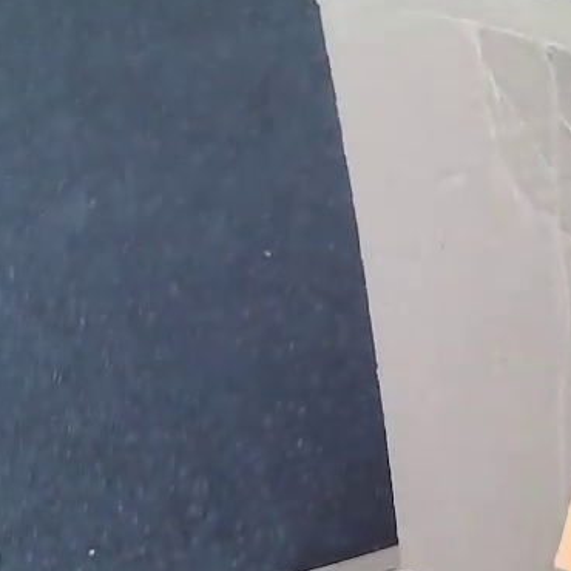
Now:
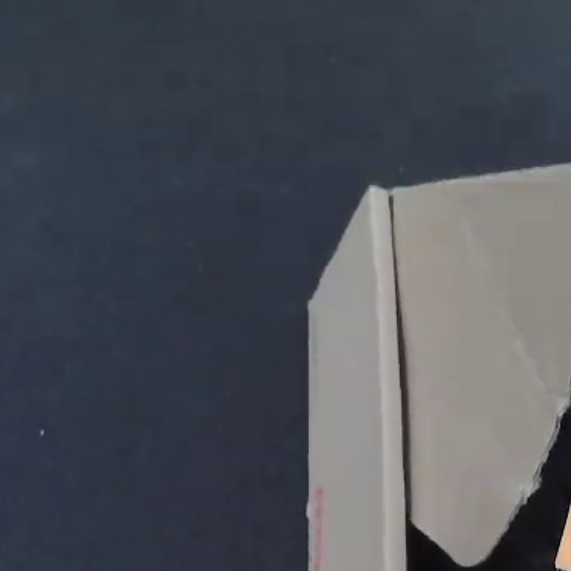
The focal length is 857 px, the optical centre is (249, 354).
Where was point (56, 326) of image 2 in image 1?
[107, 416]
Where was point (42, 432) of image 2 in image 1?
[87, 548]
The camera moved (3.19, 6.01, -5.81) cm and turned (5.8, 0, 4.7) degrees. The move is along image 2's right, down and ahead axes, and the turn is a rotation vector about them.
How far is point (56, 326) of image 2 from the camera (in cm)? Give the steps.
Match in image 1: (107, 416)
Lens distortion: small
Without the rotation = (107, 416) rotated by (-5.8, 0, -4.7) degrees = (114, 516)
Disparity in y = 516 - 326 = 190 px
Pixels from centre = 516 - 354 = 162 px
Depth = (focal length * move down - pixels from centre * move ahead) / disparity = (857 * 6.01 - 162 * (-5.81)) / 190 = (5150.57 - (-941.22)) / 190 = 6091.79 / 190 = 32.1 cm
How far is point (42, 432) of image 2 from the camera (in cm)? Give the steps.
Match in image 1: (87, 548)
Lens distortion: too large to triangulate
Estimated depth ~ 30.4 cm
